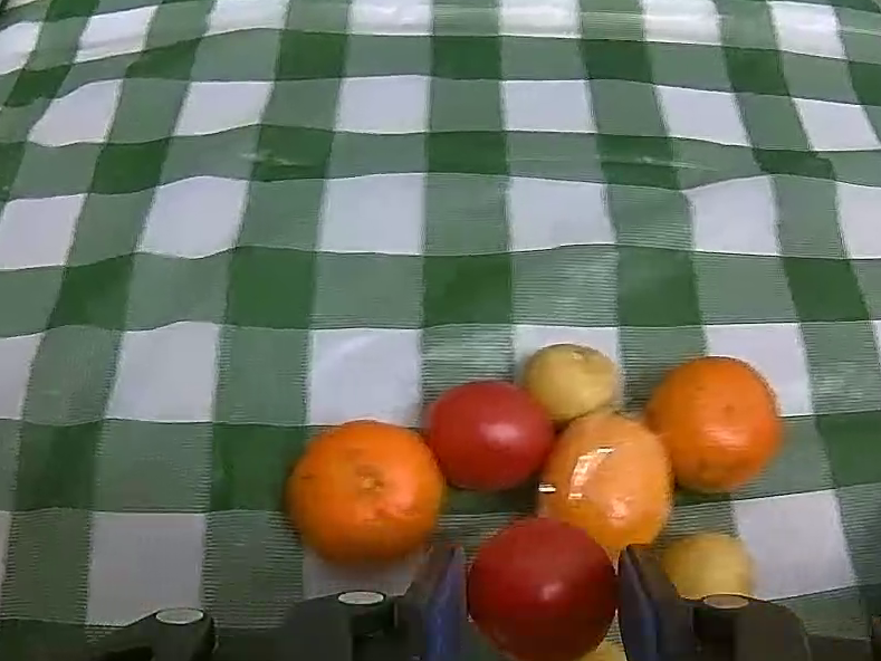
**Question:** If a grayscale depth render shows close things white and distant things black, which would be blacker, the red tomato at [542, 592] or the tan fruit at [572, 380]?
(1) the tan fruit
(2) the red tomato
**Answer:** 1

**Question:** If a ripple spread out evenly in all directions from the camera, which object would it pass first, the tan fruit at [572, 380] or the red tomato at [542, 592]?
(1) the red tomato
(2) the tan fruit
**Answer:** 1

